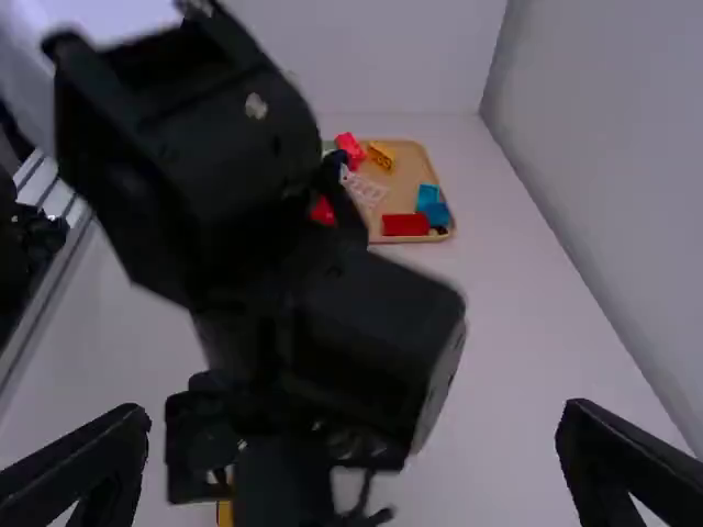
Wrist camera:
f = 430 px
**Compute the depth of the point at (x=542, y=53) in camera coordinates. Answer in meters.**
approx. 0.700 m

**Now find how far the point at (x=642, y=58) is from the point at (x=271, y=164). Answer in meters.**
approx. 0.557 m

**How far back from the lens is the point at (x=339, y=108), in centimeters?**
approx. 87.0 cm

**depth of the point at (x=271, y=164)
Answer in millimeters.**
approx. 145 mm

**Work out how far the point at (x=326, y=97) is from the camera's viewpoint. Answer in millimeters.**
approx. 851 mm

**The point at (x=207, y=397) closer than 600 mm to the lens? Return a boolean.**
true

